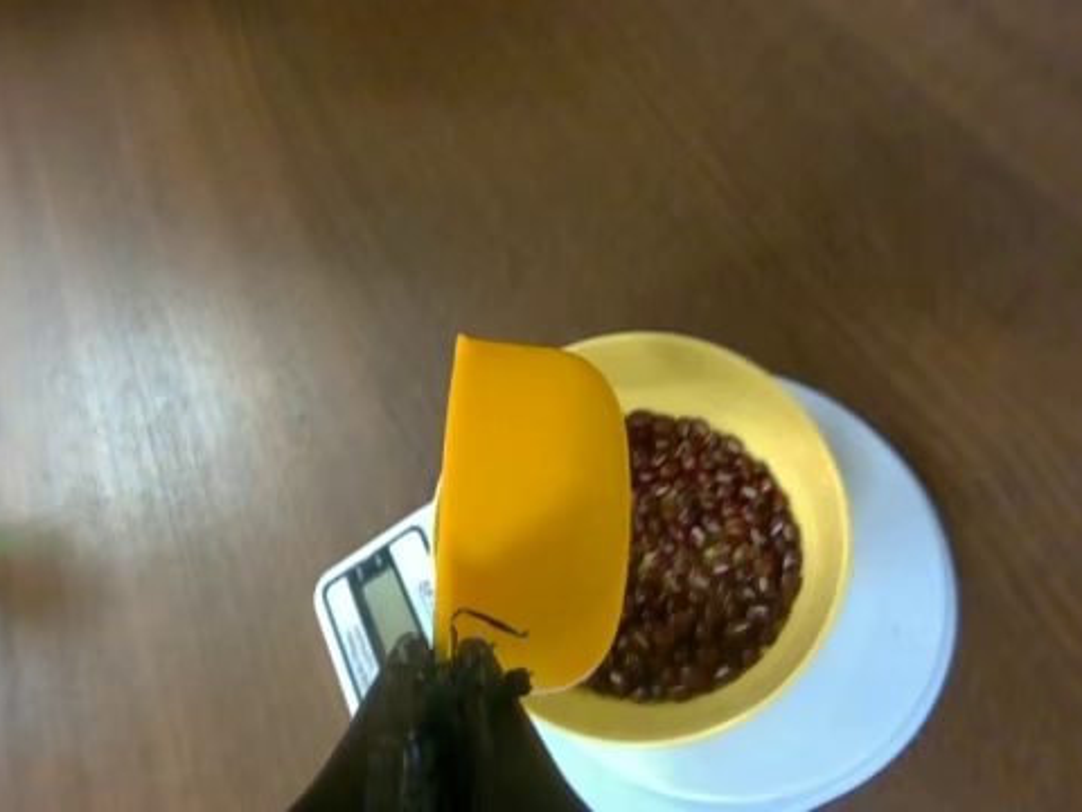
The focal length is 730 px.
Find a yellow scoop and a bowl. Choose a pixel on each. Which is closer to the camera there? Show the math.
Yellow scoop: pixel (535, 495), depth ≈ 10.9 cm
Bowl: pixel (675, 375), depth ≈ 23.6 cm
Compare the depths: 10.9 < 23.6
Closer: yellow scoop
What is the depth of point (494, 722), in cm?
6.9
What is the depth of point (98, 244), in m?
0.49
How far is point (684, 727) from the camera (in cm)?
19.2
